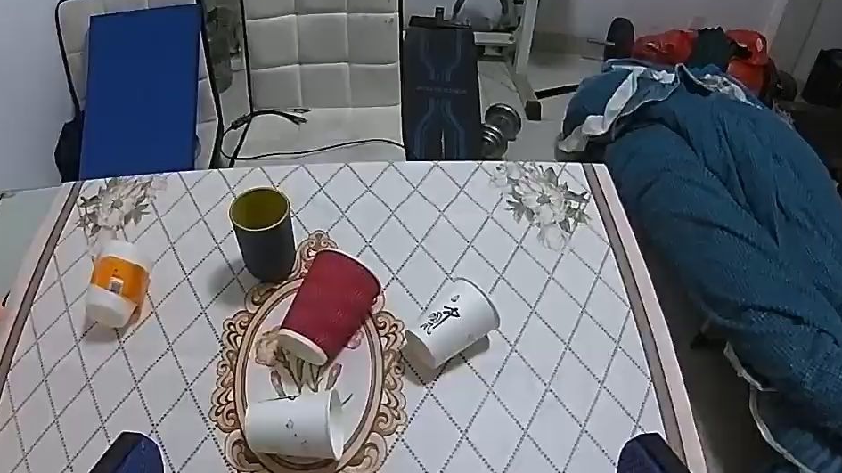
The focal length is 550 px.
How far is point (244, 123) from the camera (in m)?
1.398
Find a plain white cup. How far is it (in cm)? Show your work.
Location: (461, 315)
Opposite edges: (433, 301), (464, 349)
Size in the image = sqrt((464 - 433)**2 + (349 - 301)**2) = 57 px
Physical size ~ 6.3 cm
Distance = focal length * physical size / size in the image = 550 * 6.3 / 57 = 60.8 cm
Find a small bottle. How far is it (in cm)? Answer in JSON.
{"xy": [118, 275], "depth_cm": 61.1}
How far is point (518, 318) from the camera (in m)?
0.663
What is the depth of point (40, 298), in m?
0.664
